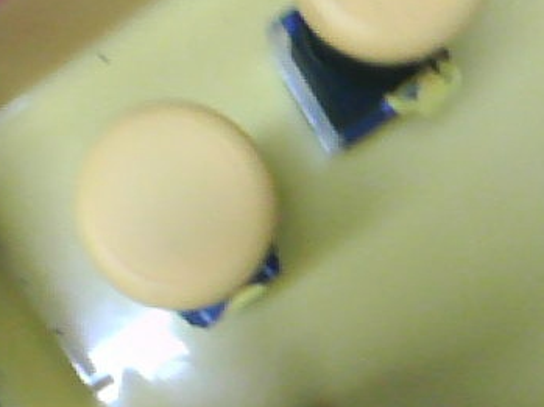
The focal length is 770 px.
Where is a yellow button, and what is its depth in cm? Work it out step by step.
Position in the image: (176, 209)
Endpoints: (104, 134), (249, 278)
Span in the image = sqrt((249 - 104)^2 + (278 - 134)^2) = 204 px
Actual span ≈ 3.8 cm
Distance from the camera = focal length * actual span / span in the image = 770 * 3.8 / 204 = 14.3 cm
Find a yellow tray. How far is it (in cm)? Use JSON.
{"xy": [482, 259], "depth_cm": 21.2}
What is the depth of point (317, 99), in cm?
18.9
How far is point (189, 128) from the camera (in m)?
0.142
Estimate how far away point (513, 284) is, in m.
0.211
